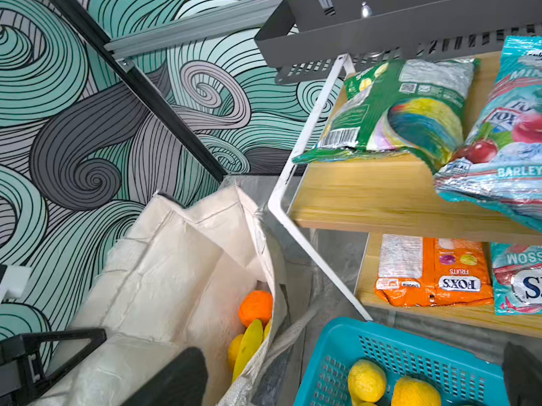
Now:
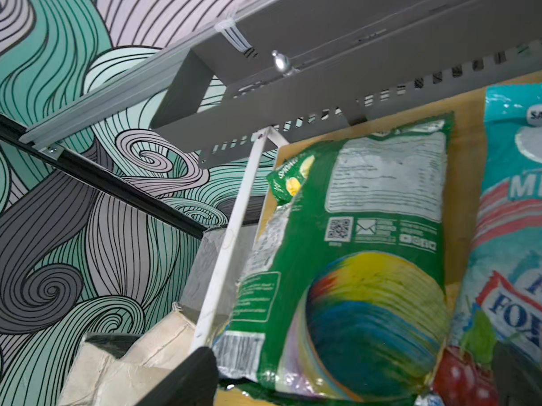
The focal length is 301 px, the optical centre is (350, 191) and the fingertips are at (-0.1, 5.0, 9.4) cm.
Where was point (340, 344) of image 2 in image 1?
[407, 128]
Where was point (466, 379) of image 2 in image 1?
[472, 147]
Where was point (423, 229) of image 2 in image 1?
[456, 96]
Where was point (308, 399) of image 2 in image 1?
[387, 150]
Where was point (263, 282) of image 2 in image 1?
[357, 109]
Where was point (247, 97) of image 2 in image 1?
[333, 28]
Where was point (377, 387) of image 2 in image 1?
[426, 145]
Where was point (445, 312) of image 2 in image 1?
[462, 134]
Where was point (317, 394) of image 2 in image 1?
[393, 146]
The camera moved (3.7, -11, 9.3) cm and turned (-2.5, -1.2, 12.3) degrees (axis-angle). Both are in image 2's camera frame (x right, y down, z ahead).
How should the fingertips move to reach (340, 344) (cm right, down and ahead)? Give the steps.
Match in image 1: (407, 128)
Lens distortion: small
Corrected for the turn = (407, 128) rotated by (2.5, 1.2, -12.3) degrees = (398, 102)
Shift in y = 102 - 344 = -242 px
Pixels from centre = 102 - 191 = -89 px
Depth = (focal length * move down - pixels from centre * move ahead) / shift = (301 * (-11) - (-89) * 9.3) / (-242) = (-3311 - (-827.7)) / (-242) = -2483.3 / (-242) = 10.3 cm
Right of the camera ~ -0.3 cm
Down from the camera ~ 4.9 cm
Offset = (right, down, depth) - fingertips = (-0.3, 4.9, 10.3) - (-0.1, 5.0, 9.4) = (-0.2, -0.1, 0.9) cm
Between the fingers? maybe
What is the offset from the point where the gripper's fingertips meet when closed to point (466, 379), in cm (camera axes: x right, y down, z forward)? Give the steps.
Match in image 1: (472, 147)
Lens distortion: small
Corrected for the turn = (472, 147) rotated by (2.5, 1.2, -12.3) degrees = (467, 107)
Shift in y = 107 - 379 = -272 px
Pixels from centre = 107 - 191 = -84 px
Depth = (focal length * move down - pixels from centre * move ahead) / shift = (301 * (-11) - (-84) * 9.3) / (-272) = (-3311 - (-781.2)) / (-272) = -2529.8 / (-272) = 9.3 cm
Right of the camera ~ 3.6 cm
Down from the camera ~ 5.5 cm
Offset = (right, down, depth) - fingertips = (3.6, 5.5, 9.3) - (-0.1, 5.0, 9.4) = (3.7, 0.5, -0.1) cm
Between the fingers? maybe
